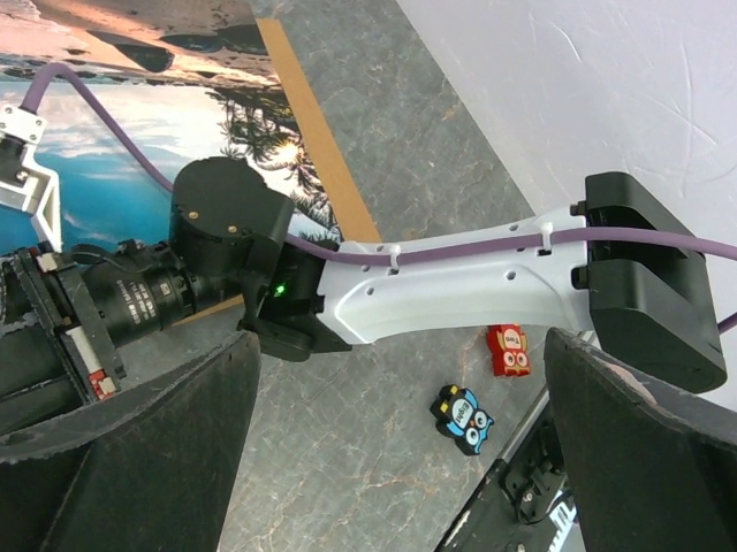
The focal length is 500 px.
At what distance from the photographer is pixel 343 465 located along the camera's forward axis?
0.455 m

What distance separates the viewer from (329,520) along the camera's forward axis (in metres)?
0.432

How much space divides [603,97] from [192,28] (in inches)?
20.53

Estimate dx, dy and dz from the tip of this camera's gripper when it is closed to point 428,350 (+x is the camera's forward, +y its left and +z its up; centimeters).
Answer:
(40.6, -5.9, -6.4)

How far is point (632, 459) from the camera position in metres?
0.087

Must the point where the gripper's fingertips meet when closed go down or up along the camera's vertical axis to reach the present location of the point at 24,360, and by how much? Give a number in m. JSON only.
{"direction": "down", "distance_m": 0.029}

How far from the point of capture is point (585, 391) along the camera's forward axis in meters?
0.110

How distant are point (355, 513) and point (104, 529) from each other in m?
0.412

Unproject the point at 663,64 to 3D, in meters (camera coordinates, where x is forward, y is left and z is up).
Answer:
(0.596, -0.372, 0.267)

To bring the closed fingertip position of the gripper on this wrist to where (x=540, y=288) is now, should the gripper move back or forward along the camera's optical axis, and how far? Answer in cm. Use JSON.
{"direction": "forward", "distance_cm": 11.8}

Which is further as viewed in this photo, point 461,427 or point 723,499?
point 461,427

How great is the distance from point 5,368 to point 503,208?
1.998 feet

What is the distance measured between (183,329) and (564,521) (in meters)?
0.486

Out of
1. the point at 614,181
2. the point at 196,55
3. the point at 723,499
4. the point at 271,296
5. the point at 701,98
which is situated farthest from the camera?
the point at 701,98

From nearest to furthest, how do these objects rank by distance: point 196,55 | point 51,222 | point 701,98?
point 51,222
point 196,55
point 701,98

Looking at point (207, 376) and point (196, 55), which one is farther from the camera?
point (196, 55)

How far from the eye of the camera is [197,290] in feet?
1.115

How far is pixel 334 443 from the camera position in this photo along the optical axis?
458 mm

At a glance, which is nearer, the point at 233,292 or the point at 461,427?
the point at 233,292

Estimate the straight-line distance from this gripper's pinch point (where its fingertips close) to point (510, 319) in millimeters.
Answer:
168

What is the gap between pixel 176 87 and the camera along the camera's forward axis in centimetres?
49.1

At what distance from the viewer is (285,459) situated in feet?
1.408

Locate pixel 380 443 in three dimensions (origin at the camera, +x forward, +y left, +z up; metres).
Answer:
(0.483, -0.012, -0.163)

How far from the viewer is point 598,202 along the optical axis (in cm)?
27.6

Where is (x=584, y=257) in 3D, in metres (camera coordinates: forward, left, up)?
(0.258, -0.116, 0.010)

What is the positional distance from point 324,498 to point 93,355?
234 mm

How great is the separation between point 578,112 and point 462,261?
1.688 ft
